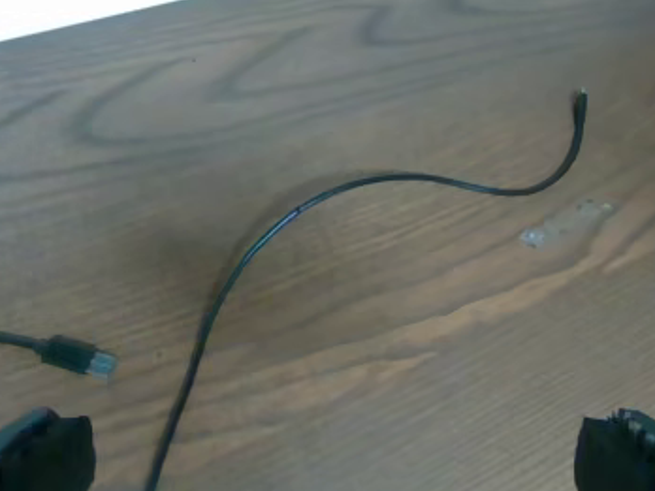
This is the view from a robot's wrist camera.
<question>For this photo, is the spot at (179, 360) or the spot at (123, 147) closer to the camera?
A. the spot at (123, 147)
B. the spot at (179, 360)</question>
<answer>B. the spot at (179, 360)</answer>
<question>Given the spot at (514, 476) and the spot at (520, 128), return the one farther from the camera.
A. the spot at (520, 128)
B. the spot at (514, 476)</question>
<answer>A. the spot at (520, 128)</answer>
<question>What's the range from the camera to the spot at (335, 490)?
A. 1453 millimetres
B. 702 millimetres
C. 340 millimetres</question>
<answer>C. 340 millimetres</answer>
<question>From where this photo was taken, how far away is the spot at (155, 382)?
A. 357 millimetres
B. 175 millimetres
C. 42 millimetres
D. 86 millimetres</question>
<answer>A. 357 millimetres</answer>
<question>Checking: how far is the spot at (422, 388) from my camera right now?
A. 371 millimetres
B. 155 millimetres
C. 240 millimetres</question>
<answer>A. 371 millimetres</answer>
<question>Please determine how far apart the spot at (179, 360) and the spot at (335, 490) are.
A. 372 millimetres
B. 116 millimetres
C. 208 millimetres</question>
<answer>B. 116 millimetres</answer>
